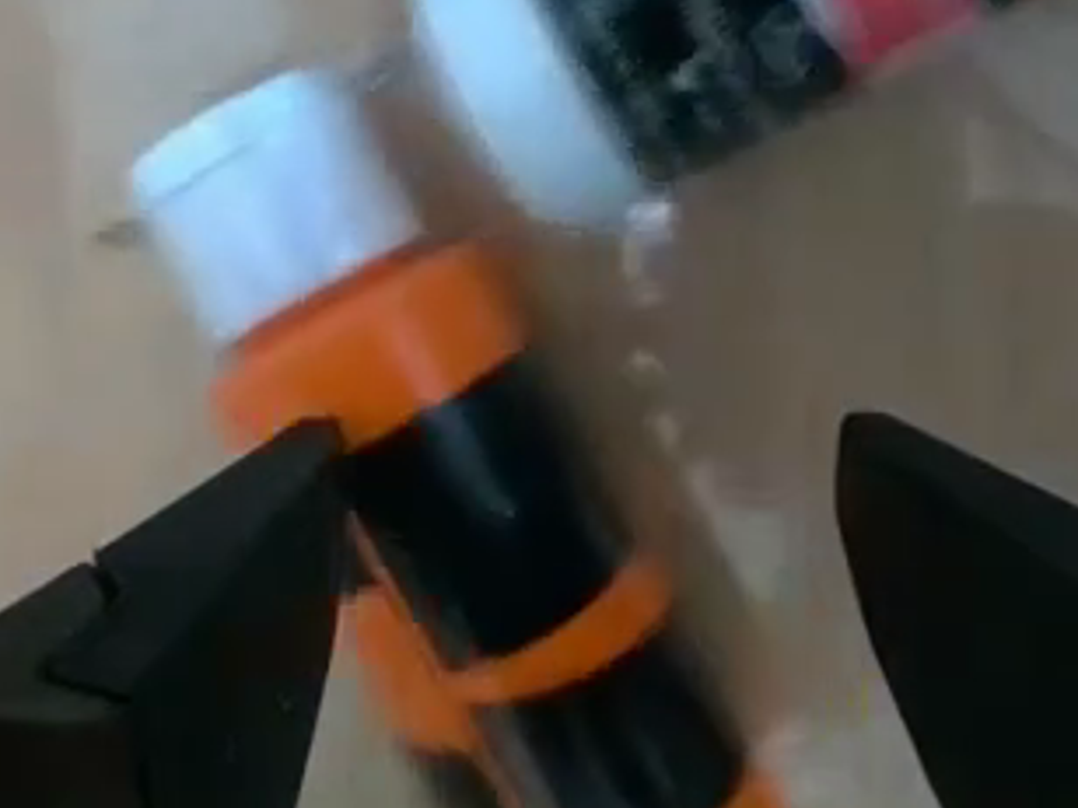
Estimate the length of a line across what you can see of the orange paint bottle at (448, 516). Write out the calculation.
Physical size ≈ 2.5 cm
Edges: (362, 565), (576, 446)
Apparent size = √((576 − 362)² + (565 − 446)²) = 245 px
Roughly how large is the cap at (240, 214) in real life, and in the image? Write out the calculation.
Physical size ≈ 2.5 cm
Edges: (167, 255), (372, 141)
Apparent size = √((372 − 167)² + (255 − 141)²) = 235 px
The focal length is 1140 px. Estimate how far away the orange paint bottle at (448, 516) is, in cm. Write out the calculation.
Distance from the camera = focal length × physical size / apparent size = 1140 × 2.5 / 245 = 11.6 cm
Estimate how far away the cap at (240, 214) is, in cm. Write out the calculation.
Distance from the camera = focal length × physical size / apparent size = 1140 × 2.5 / 235 = 12.1 cm
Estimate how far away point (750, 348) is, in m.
0.126
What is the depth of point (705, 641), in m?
0.133
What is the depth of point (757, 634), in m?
0.131
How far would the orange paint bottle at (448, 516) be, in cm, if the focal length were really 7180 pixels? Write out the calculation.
Distance from the camera = focal length × physical size / apparent size = 7180 × 2.5 / 245 = 73.3 cm
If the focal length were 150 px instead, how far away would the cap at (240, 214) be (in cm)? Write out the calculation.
Distance from the camera = focal length × physical size / apparent size = 150 × 2.5 / 235 = 1.6 cm
